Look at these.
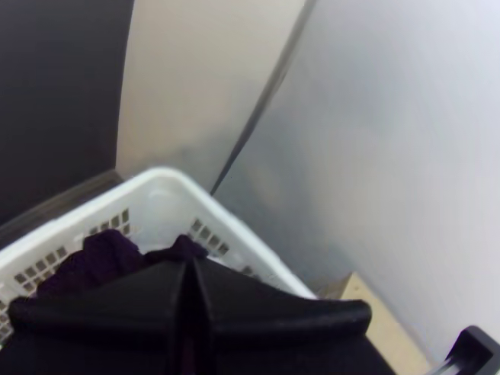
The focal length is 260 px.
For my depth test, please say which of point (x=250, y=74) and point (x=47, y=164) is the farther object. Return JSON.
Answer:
{"value": "point (x=47, y=164)"}
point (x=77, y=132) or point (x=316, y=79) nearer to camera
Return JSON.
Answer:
{"value": "point (x=316, y=79)"}
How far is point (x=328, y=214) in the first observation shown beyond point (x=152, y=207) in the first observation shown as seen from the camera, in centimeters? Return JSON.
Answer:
{"value_cm": 16.6}
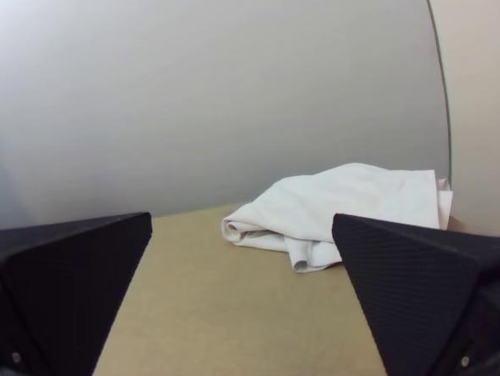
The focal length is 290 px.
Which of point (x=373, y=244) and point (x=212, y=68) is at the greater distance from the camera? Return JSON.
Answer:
{"value": "point (x=212, y=68)"}
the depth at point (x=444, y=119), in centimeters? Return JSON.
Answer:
{"value_cm": 66.1}
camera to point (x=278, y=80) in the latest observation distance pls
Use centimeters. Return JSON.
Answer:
{"value_cm": 61.9}
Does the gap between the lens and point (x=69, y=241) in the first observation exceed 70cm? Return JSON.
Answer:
{"value": false}
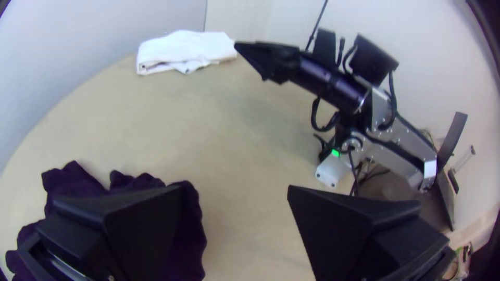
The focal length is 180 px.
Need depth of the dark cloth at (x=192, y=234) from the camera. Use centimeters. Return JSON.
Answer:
{"value_cm": 22.3}
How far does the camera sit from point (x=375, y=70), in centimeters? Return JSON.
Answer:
{"value_cm": 16.6}
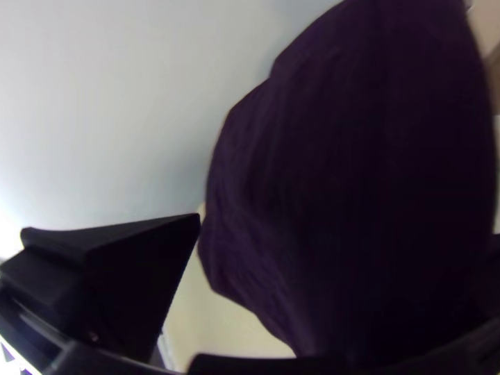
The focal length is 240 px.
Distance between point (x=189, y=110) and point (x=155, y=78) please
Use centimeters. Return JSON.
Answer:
{"value_cm": 10.0}
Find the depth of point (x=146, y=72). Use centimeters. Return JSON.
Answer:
{"value_cm": 32.9}
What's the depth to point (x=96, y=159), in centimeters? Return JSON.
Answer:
{"value_cm": 47.4}
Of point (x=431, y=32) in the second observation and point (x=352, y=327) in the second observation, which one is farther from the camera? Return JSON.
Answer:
{"value": "point (x=431, y=32) in the second observation"}
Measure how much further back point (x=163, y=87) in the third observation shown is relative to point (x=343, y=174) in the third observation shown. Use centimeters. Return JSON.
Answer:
{"value_cm": 10.3}
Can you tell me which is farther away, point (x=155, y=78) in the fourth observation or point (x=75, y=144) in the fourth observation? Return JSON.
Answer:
{"value": "point (x=75, y=144) in the fourth observation"}
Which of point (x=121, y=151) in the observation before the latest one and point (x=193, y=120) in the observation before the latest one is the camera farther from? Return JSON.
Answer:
{"value": "point (x=193, y=120) in the observation before the latest one"}
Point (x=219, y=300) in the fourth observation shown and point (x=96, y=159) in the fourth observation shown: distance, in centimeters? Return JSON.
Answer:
{"value_cm": 41.0}
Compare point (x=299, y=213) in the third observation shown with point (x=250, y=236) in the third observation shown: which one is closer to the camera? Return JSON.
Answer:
{"value": "point (x=299, y=213) in the third observation shown"}
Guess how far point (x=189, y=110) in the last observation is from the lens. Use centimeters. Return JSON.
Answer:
{"value_cm": 43.0}
